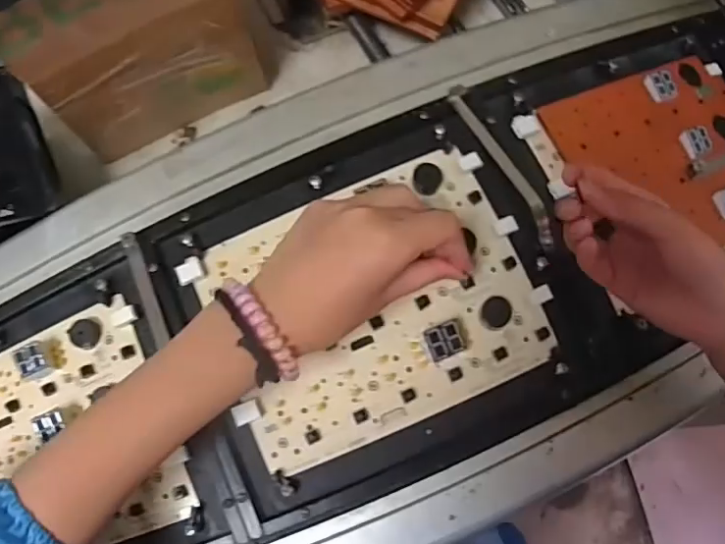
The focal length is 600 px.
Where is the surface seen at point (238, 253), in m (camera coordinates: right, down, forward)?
(-0.086, -0.013, 0.416)

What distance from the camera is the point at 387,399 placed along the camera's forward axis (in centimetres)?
39.0

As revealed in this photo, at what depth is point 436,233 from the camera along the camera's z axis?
31.9 centimetres

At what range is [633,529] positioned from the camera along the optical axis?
3.414 feet

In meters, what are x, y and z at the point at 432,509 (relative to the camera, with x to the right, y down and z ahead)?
(0.049, 0.148, 0.362)

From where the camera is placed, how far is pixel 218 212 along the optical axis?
418 mm

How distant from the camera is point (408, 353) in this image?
15.67 inches

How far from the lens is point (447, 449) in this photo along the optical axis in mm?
377

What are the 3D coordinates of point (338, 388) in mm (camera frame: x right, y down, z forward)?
(-15, 76, 391)

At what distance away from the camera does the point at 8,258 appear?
0.40m

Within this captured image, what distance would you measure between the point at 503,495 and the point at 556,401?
0.07m

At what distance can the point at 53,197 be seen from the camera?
0.43 m

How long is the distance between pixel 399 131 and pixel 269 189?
0.343 feet

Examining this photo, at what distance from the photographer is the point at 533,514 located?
1049 mm

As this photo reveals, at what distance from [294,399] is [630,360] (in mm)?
235
